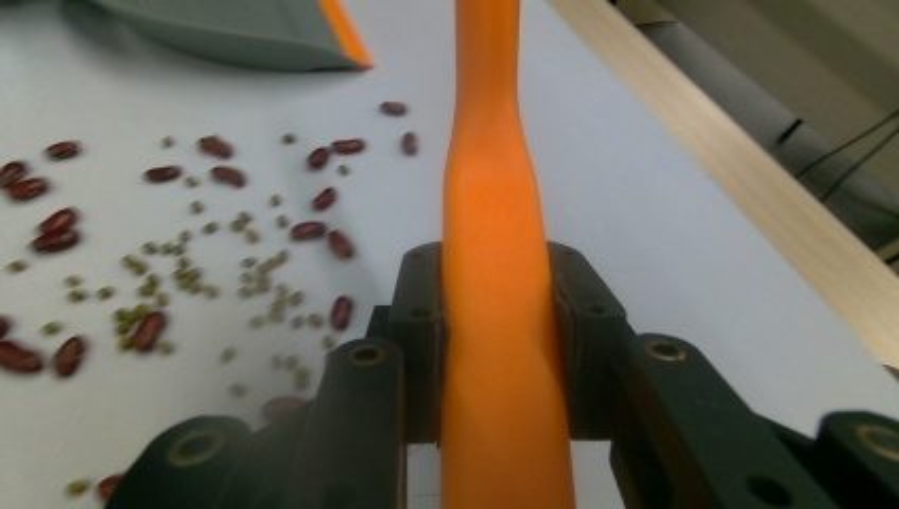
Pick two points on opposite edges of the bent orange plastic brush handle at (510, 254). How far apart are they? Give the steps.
Actual size: about 1.9 cm
Edge pixels: (444, 254), (548, 254)
Size in the image = 548 - 444 = 104 px
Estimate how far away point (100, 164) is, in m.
0.205
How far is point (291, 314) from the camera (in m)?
0.181
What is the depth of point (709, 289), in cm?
22.9
